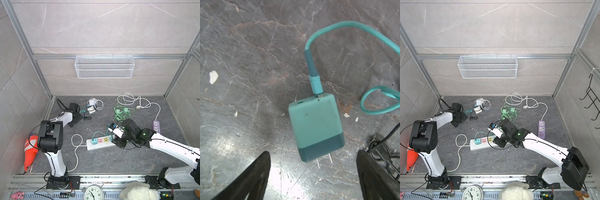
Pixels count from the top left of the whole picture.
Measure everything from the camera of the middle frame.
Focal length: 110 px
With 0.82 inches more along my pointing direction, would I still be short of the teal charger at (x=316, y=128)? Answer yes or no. No
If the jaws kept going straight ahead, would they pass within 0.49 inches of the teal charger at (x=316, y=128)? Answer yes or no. No
